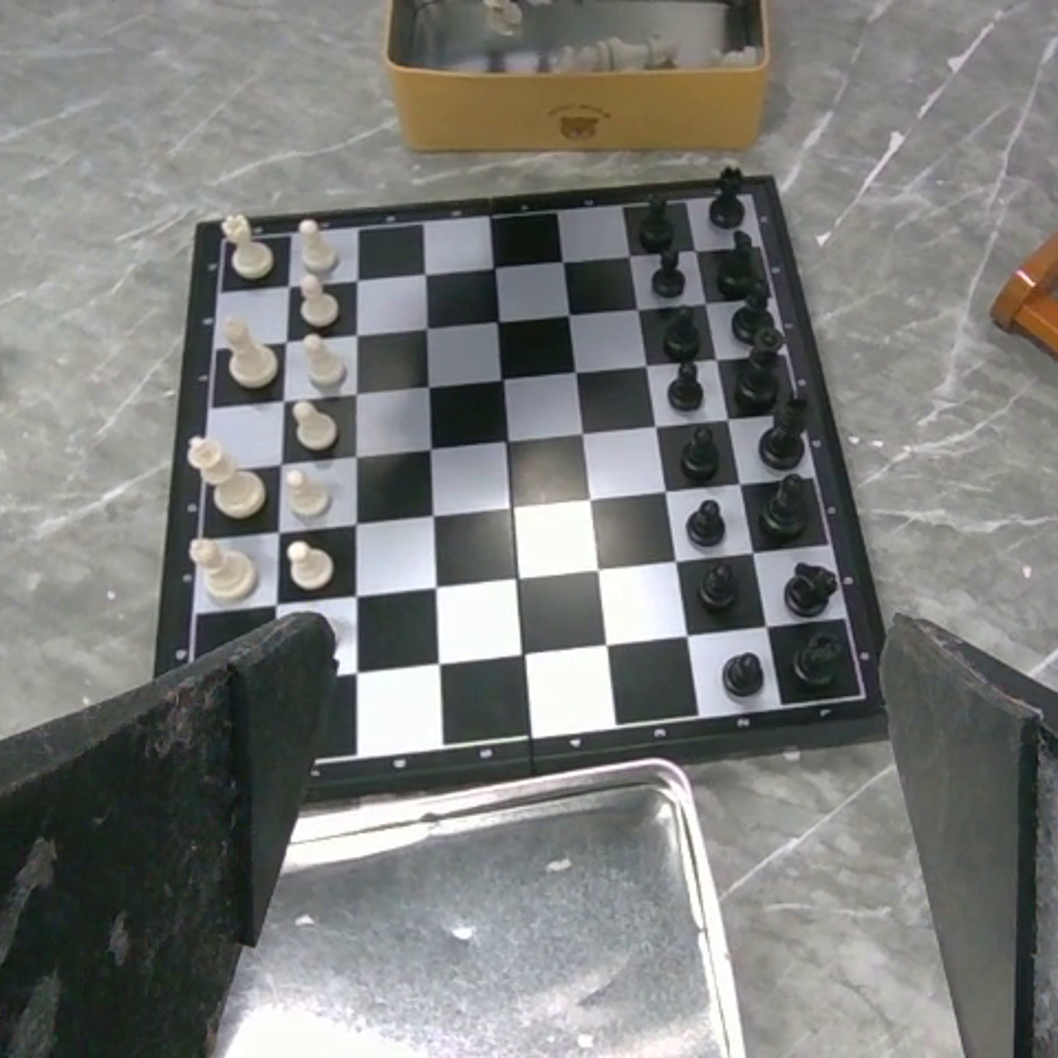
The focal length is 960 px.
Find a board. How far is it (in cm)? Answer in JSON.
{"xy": [536, 649], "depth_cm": 37.1}
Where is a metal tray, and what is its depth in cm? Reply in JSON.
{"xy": [497, 915], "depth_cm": 34.2}
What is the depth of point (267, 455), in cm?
40.5
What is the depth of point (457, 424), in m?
0.412
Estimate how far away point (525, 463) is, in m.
0.404
